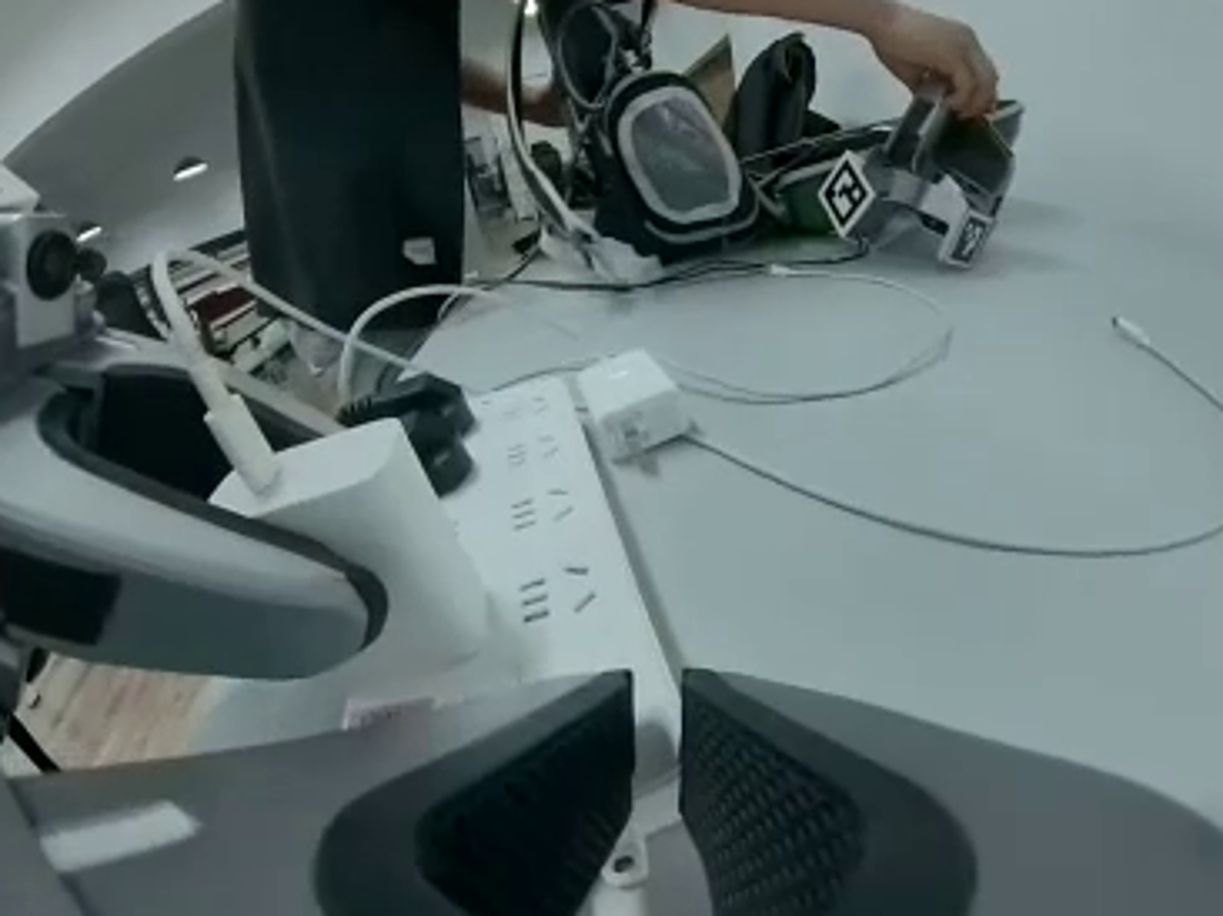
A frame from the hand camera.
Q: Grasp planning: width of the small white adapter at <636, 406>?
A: 4 centimetres
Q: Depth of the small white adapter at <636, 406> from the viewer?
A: 24 centimetres
